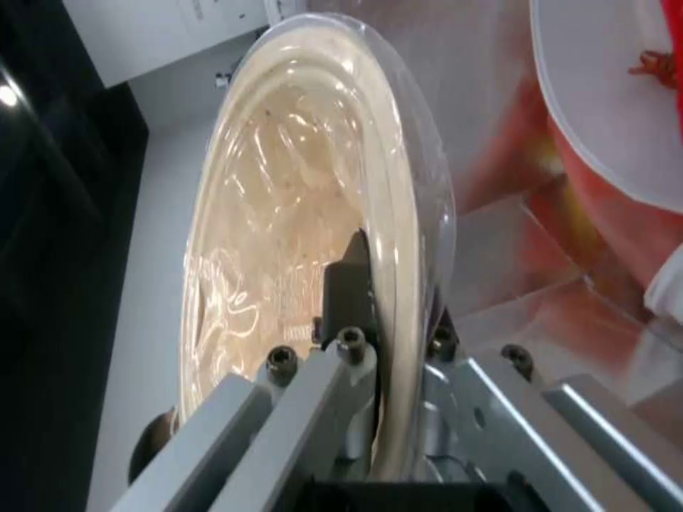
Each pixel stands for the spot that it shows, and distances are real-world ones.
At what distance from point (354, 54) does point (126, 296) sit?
3769mm

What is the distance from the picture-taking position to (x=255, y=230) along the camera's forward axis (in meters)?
0.18

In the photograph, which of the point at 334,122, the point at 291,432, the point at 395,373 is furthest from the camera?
the point at 334,122

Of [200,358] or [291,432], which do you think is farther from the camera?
[200,358]

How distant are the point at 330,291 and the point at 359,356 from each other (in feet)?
0.07

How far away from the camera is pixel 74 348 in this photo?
2817 millimetres

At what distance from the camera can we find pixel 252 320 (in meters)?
0.18

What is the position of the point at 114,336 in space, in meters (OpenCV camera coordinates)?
(-2.026, 0.513, 3.076)

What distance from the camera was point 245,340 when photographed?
0.18 m

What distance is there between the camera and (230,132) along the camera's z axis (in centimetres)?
17.1

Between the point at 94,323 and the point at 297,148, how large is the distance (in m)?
3.59

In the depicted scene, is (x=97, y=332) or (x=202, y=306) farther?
(x=97, y=332)

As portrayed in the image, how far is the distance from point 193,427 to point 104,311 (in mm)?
3709

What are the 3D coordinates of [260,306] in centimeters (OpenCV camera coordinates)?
(-4.3, 1.9, 18.5)

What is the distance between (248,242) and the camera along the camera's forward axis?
7.30 inches

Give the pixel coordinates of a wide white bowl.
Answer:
(605, 120)

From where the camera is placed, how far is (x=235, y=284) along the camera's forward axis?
18.8cm

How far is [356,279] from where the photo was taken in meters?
0.11
